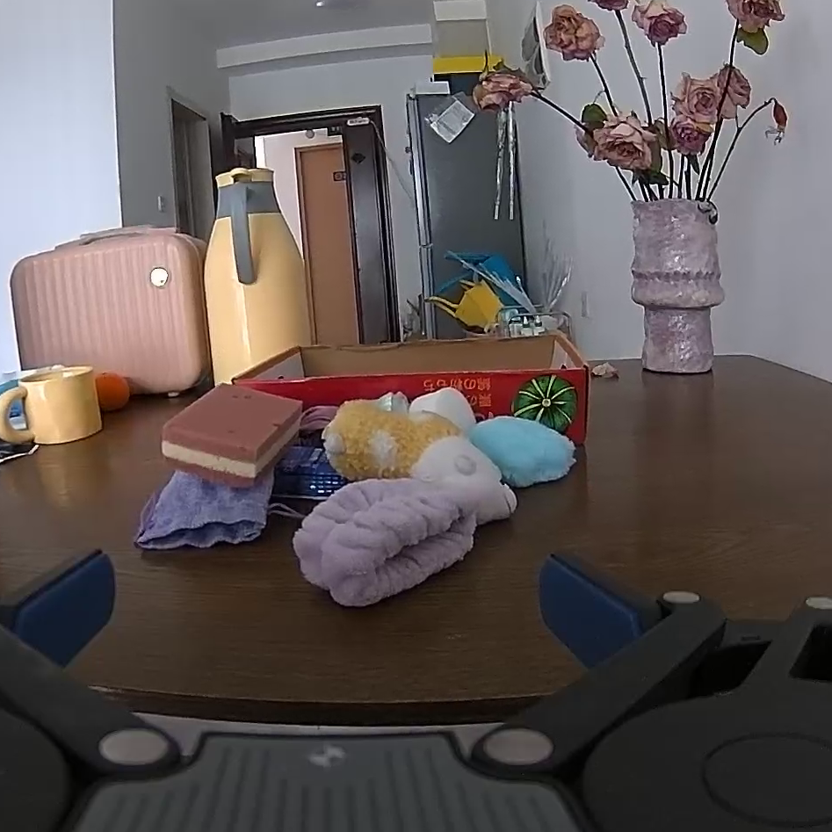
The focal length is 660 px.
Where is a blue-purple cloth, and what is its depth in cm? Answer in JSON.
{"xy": [193, 510], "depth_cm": 43.0}
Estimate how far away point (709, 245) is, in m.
0.771
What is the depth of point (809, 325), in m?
0.755
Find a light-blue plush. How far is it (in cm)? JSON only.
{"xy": [530, 455], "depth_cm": 46.9}
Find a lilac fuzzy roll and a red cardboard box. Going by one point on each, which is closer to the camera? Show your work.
Lilac fuzzy roll: pixel (373, 538), depth ≈ 32.0 cm
Red cardboard box: pixel (539, 375), depth ≈ 55.0 cm
Compare the depths: 32.0 < 55.0
Closer to the camera: lilac fuzzy roll
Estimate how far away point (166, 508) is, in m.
0.444
